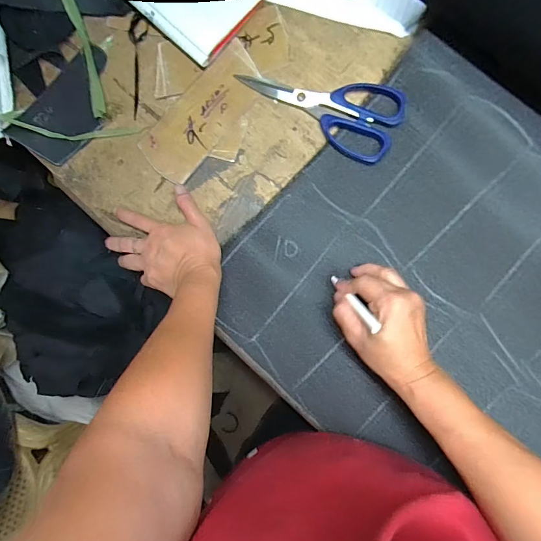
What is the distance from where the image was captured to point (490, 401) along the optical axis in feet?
1.303

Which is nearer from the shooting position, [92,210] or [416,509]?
[416,509]

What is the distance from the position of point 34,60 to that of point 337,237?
420 millimetres

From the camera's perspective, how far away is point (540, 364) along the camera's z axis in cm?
39.4

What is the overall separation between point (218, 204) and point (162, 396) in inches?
9.83

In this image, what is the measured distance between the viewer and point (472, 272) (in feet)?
1.337

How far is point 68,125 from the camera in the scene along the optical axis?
446 millimetres

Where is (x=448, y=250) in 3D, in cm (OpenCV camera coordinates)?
(18.7, -2.0, 41.1)

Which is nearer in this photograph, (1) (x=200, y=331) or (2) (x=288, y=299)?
(1) (x=200, y=331)

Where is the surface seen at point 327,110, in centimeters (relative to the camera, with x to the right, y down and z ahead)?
(6.1, -17.3, 42.3)

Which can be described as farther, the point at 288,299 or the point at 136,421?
the point at 288,299

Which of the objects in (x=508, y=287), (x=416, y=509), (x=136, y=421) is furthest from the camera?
(x=508, y=287)

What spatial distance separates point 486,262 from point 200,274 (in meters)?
0.296

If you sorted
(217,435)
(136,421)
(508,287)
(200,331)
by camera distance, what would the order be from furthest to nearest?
(217,435), (508,287), (200,331), (136,421)

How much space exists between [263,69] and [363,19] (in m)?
0.122

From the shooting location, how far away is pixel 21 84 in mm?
455

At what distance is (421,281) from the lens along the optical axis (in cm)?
40.9

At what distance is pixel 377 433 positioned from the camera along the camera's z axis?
15.74 inches

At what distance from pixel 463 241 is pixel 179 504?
364 millimetres

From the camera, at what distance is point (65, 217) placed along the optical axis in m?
0.606

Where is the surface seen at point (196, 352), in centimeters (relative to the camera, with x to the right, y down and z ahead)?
(-5.8, 6.4, 28.9)

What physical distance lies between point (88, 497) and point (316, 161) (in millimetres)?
373

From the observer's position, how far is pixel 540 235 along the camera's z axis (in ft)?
1.305
